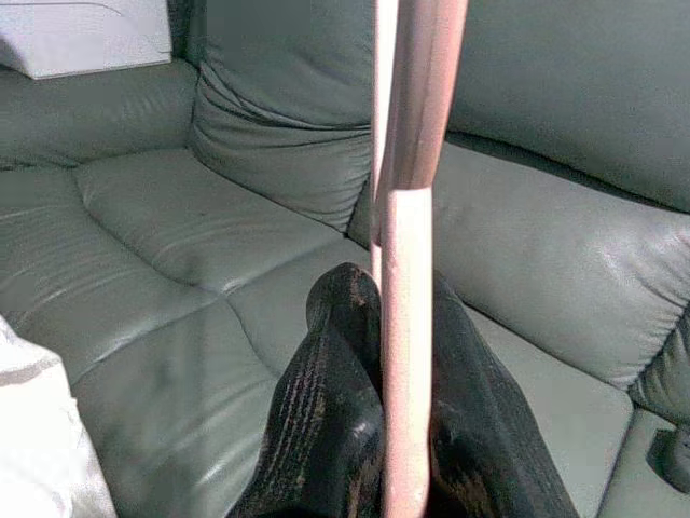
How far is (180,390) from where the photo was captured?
49.1 cm

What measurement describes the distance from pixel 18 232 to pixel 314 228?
487mm

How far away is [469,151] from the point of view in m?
0.70

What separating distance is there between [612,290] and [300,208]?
53.9 centimetres

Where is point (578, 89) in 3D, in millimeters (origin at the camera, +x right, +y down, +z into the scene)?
(309, -219, 566)

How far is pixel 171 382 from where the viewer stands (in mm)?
497

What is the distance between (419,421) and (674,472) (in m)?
0.57

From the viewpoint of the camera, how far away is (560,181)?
0.63 m

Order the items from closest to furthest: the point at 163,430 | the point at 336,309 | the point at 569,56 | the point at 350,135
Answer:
the point at 336,309, the point at 163,430, the point at 569,56, the point at 350,135

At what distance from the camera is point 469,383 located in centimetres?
6.1

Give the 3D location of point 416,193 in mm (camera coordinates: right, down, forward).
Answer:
(10, -8, 57)

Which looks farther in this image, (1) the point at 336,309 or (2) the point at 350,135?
(2) the point at 350,135

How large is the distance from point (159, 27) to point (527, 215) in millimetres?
910

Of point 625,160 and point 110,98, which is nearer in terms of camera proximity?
point 625,160

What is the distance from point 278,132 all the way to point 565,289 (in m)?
0.58

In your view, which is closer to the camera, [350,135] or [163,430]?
[163,430]

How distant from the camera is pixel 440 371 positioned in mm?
63

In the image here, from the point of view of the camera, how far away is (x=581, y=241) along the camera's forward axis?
1.945 ft

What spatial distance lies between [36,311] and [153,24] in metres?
0.73

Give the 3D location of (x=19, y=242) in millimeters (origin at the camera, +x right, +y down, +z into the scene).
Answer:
(-509, -22, 683)

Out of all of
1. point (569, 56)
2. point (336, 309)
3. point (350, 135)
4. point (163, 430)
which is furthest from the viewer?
point (350, 135)

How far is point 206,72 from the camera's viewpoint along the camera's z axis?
0.92 meters

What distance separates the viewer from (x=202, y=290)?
0.64 meters
